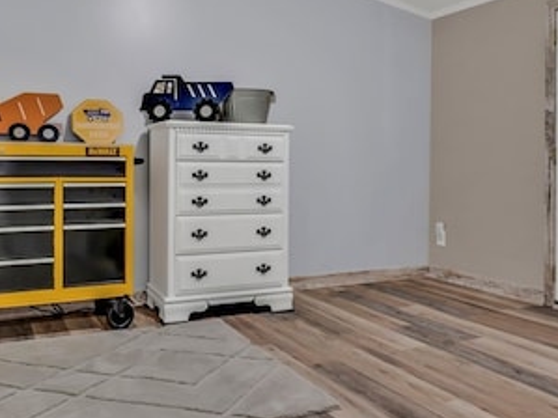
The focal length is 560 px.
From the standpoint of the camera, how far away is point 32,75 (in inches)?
116

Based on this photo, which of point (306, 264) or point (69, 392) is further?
point (306, 264)

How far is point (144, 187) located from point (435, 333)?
1.77 metres

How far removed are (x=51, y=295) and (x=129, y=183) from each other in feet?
2.10

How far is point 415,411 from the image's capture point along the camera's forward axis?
183 cm

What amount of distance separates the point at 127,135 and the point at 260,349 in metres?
1.51

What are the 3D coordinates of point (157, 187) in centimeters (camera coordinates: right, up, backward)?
(-66, 12, -303)

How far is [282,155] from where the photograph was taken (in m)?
3.10

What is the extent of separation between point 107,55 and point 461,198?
8.10 ft

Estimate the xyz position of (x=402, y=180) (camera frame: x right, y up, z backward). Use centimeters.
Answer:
(88, 21, -407)

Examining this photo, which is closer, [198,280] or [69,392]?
[69,392]

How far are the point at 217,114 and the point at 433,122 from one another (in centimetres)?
176

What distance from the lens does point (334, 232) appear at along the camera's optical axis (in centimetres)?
382

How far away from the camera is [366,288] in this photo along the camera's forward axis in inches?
147

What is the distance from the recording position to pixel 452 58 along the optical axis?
3948mm

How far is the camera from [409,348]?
2483 mm

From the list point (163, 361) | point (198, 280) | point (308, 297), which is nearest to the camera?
point (163, 361)

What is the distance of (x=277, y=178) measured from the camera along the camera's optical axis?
10.1 feet

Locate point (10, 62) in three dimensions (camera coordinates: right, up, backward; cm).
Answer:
(-140, 76, -289)

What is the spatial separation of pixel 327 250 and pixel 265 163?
100 cm

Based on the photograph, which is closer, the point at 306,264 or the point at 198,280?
the point at 198,280

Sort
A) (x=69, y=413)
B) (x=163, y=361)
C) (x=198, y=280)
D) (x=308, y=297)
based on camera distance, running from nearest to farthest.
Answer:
(x=69, y=413)
(x=163, y=361)
(x=198, y=280)
(x=308, y=297)

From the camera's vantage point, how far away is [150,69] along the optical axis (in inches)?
127
